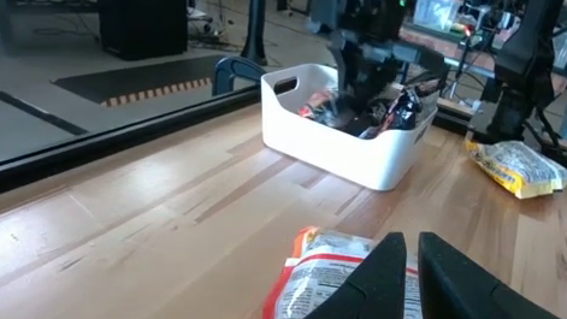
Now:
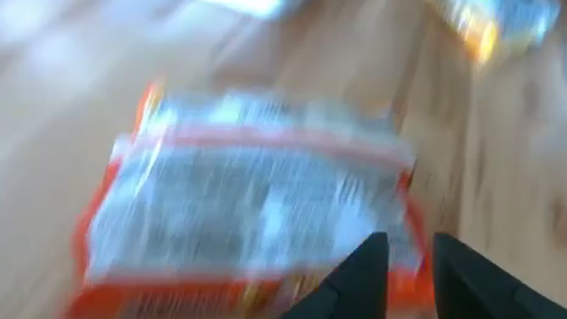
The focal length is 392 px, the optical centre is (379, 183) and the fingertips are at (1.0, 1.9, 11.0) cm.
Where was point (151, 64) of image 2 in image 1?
[303, 212]
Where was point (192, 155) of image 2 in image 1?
[336, 267]
